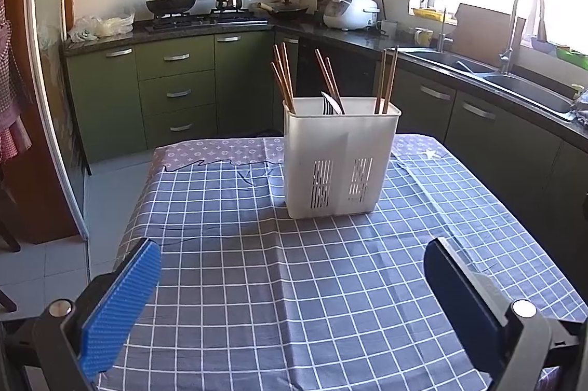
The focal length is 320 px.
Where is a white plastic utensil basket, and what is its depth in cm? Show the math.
Pixel: (336, 158)
Edges: (283, 158), (388, 158)
Apparent span = 388 - 283 = 105 px
Actual span ≈ 14.0 cm
Distance = focal length × actual span / apparent span = 320 × 14.0 / 105 = 42.7 cm
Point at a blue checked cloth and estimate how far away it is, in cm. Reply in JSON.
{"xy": [284, 346], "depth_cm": 27.1}
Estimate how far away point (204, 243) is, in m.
0.391
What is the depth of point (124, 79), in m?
1.580
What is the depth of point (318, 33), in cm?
161.9
